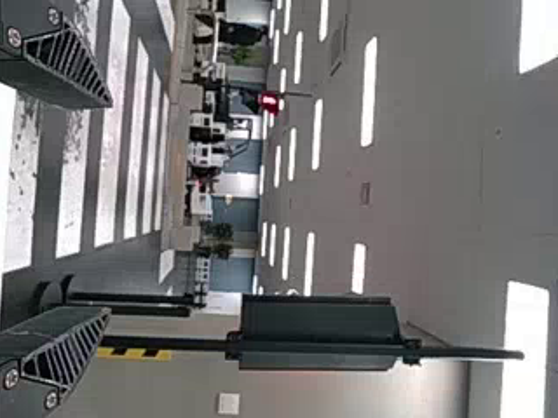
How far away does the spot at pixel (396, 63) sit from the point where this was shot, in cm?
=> Maybe 395.2cm.
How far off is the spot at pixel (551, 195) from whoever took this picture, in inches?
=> About 79.0in from the camera.
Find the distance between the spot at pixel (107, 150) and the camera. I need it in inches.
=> Around 125.0in.
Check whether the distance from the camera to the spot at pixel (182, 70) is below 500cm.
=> no
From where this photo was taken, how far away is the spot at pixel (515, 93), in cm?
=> The spot at pixel (515, 93) sits about 230.4cm away.
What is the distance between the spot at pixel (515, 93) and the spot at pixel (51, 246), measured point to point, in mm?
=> About 2924mm apart.
